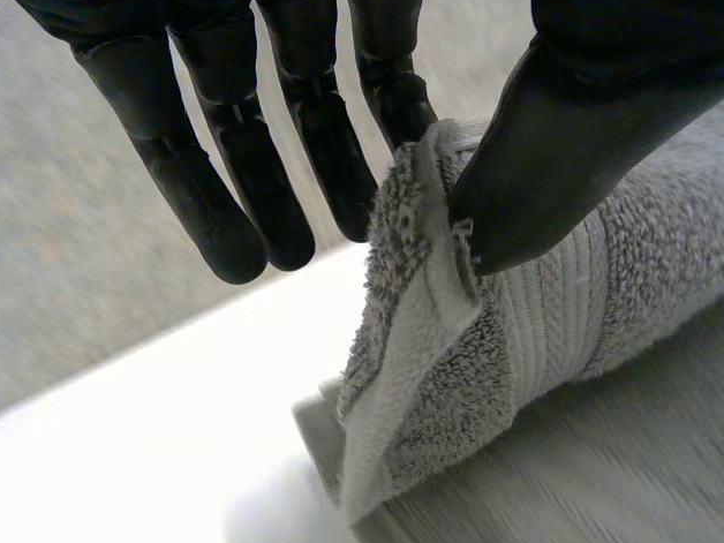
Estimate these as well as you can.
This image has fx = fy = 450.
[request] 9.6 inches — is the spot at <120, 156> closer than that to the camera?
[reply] no
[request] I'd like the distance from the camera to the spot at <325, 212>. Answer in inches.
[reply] approx. 25.7 inches
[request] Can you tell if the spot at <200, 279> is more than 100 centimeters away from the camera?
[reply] no
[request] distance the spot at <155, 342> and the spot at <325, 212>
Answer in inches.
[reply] approx. 11.2 inches
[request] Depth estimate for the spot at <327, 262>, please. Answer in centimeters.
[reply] approx. 62.4 centimeters
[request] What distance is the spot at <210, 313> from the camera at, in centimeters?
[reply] approx. 60.1 centimeters
